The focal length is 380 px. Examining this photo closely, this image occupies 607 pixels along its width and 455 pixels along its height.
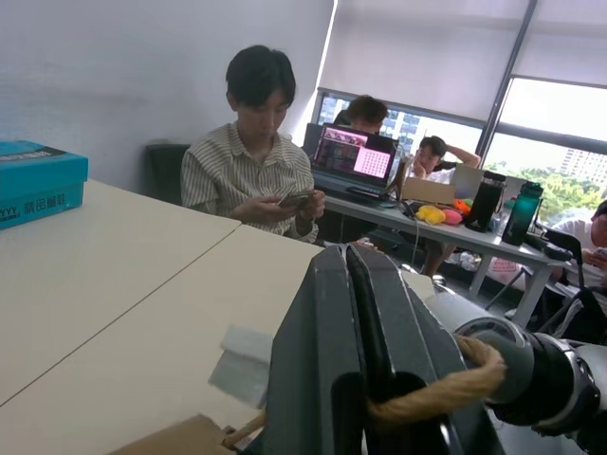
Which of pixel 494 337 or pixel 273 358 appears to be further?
pixel 494 337

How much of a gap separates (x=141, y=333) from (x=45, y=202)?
40.1cm

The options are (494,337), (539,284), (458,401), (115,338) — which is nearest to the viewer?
(458,401)

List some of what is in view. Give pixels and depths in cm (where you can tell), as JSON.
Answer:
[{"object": "person", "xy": [248, 172], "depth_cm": 122.6}, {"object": "rope handle", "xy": [431, 391]}]

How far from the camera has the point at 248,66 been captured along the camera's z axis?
104.3cm

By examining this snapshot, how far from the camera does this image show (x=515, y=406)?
0.257 m

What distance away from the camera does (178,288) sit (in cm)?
52.9

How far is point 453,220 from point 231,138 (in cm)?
86.7

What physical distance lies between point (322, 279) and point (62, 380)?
1.215 ft

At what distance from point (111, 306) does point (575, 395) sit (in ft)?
1.553

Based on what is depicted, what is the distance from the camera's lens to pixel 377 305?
2.65 inches

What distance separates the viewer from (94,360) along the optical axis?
14.62 inches

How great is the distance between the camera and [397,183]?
1637mm

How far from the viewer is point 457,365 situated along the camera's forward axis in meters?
0.066

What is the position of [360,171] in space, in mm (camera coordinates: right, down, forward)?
(274, -270, 1705)

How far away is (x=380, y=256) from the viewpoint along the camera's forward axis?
8.4 centimetres

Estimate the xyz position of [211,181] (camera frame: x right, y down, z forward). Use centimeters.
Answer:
(-28.6, -15.5, 118.7)

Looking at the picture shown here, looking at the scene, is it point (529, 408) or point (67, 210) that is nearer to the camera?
point (529, 408)
